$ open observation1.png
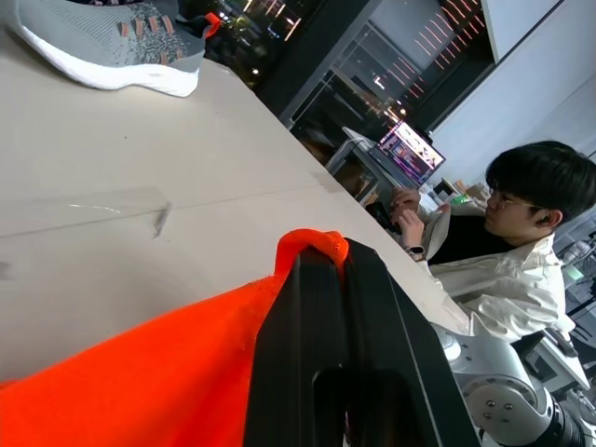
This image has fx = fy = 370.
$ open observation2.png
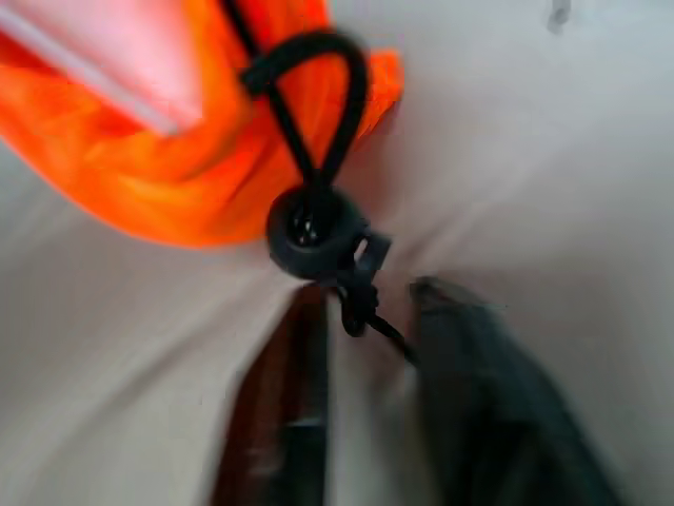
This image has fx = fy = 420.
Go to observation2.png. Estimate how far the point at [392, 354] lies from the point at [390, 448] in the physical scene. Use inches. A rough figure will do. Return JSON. {"value_in": 1}
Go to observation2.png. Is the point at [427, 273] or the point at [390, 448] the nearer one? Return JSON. {"value": "point at [390, 448]"}
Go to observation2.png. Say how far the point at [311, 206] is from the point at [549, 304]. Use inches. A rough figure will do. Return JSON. {"value_in": 2}
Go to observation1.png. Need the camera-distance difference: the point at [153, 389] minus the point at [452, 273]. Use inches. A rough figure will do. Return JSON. {"value_in": -33}
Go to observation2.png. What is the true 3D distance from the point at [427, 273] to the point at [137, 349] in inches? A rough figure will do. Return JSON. {"value_in": 3}
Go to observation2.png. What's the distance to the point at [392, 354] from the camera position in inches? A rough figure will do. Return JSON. {"value_in": 4}
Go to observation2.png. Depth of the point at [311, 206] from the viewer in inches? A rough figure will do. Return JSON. {"value_in": 4}
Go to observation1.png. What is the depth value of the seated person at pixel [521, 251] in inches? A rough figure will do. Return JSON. {"value_in": 35}
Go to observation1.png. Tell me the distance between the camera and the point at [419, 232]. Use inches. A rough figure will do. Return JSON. {"value_in": 35}
